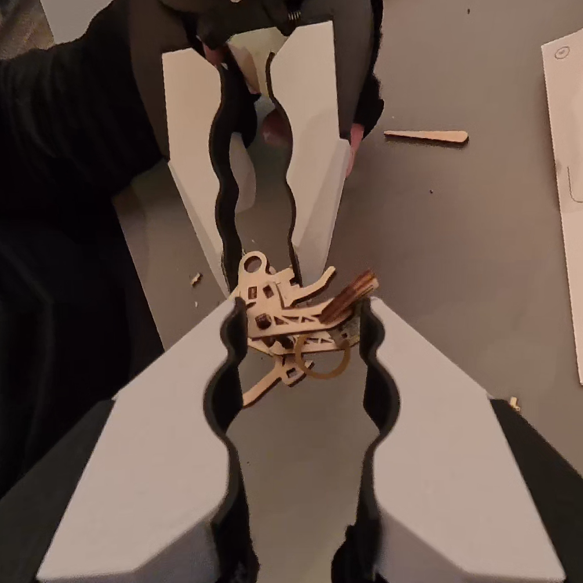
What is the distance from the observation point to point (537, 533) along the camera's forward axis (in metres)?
0.063

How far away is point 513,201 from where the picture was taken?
0.846 ft

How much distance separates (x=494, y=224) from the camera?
0.260m

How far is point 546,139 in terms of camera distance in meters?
0.257

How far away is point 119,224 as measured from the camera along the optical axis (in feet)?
1.470

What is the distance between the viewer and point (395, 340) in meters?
0.110

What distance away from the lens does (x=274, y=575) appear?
272 mm

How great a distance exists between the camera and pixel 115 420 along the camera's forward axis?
0.085m

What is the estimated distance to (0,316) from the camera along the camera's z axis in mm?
313
